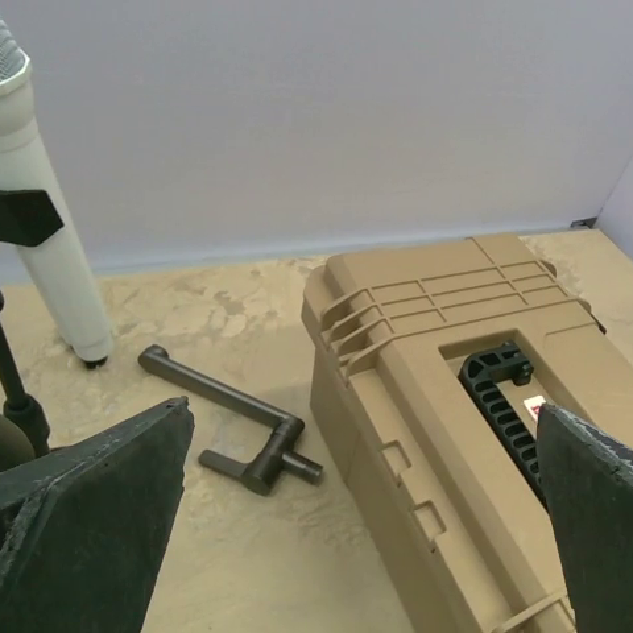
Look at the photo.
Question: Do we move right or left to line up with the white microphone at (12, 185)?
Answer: left

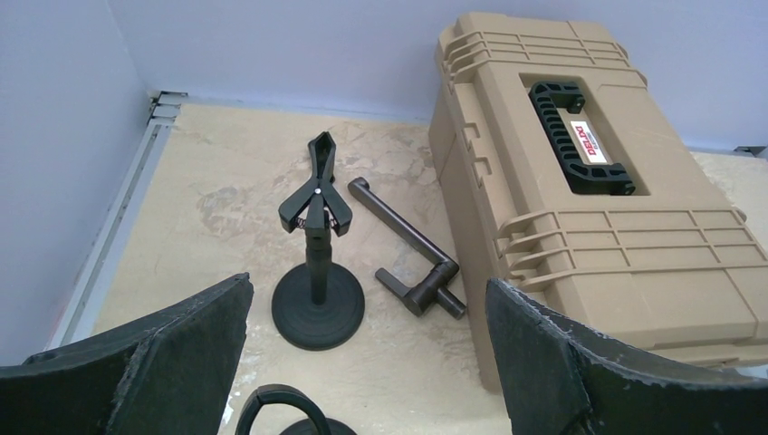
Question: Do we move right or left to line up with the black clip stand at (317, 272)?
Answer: left

